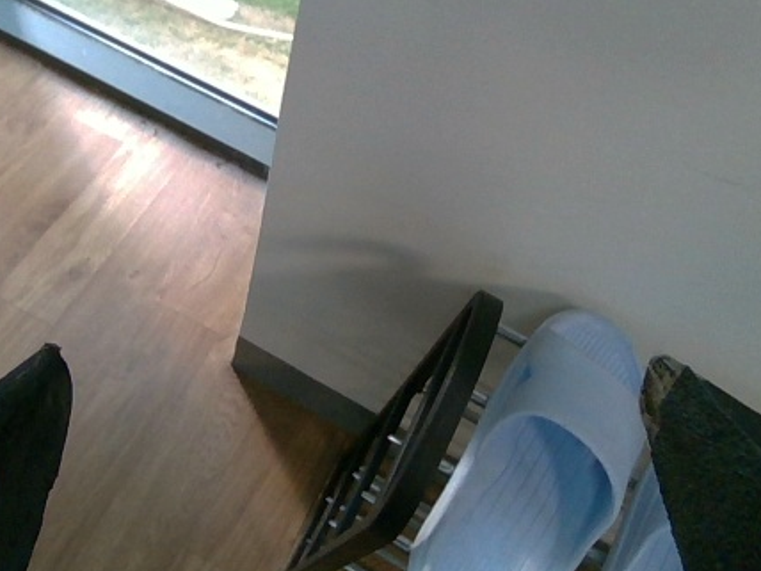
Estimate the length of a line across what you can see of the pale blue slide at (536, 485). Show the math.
Real size ≈ 9.3 cm
Edges: (466, 448), (609, 525)
Size in the image = √((609 − 466)² + (525 − 448)²) = 162 px
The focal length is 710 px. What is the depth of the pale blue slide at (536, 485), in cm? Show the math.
Depth = focal length × real size ÷ size in the image = 710 × 9.3 ÷ 162 = 40.8 cm
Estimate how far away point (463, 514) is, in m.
0.424
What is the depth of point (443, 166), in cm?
48.0
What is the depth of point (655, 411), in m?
0.096
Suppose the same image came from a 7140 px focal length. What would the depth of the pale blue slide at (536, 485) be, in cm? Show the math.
Depth = focal length × real size ÷ size in the image = 7140 × 9.3 ÷ 162 = 409.9 cm
